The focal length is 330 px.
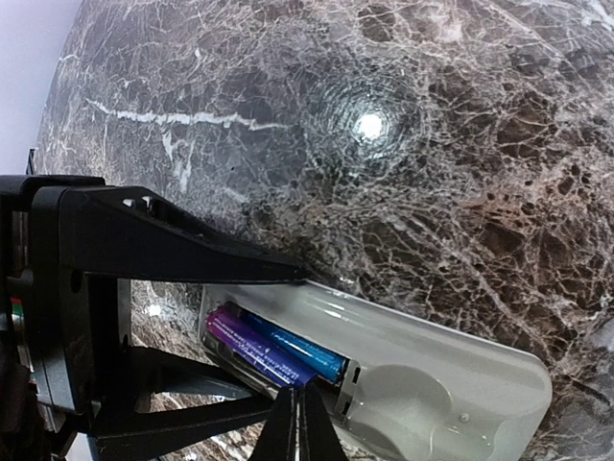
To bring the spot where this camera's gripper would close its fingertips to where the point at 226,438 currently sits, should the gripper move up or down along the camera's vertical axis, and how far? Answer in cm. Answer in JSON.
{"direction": "down", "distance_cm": 6.1}

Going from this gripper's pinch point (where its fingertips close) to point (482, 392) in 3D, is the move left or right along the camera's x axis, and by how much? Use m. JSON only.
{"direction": "right", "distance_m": 0.047}

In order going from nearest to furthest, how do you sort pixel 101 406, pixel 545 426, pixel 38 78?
pixel 545 426 < pixel 101 406 < pixel 38 78

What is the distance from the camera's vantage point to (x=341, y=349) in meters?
0.093

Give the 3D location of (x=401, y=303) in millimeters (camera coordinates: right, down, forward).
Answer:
(34, 24, 103)

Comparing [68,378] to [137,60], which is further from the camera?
[137,60]

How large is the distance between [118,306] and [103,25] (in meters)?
0.338

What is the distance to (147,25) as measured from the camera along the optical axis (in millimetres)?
206

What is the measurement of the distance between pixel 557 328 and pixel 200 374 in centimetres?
13.3

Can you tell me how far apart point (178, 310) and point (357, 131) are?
0.433 feet

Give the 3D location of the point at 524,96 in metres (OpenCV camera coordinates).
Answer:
(0.069, -0.041, 0.078)

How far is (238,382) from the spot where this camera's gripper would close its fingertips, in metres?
0.040

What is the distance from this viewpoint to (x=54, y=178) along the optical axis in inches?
3.33

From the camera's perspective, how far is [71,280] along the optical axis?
77 millimetres

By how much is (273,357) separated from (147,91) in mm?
190

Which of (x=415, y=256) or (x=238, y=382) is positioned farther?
(x=238, y=382)

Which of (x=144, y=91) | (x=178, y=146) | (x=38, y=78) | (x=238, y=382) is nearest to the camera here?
(x=238, y=382)

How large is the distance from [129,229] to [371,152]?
80 millimetres

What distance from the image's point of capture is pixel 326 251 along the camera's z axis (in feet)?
0.389

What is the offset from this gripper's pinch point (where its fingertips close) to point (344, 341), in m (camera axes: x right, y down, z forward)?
(0.014, -0.019, -0.001)

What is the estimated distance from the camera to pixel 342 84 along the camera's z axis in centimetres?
11.4

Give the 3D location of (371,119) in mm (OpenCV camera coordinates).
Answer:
(26, -39, 108)

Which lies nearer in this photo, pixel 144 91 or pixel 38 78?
pixel 144 91

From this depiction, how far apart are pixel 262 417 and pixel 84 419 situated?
67 millimetres

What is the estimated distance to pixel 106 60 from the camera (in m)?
0.252

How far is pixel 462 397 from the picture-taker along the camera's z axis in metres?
0.072

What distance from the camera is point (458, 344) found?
0.254 feet
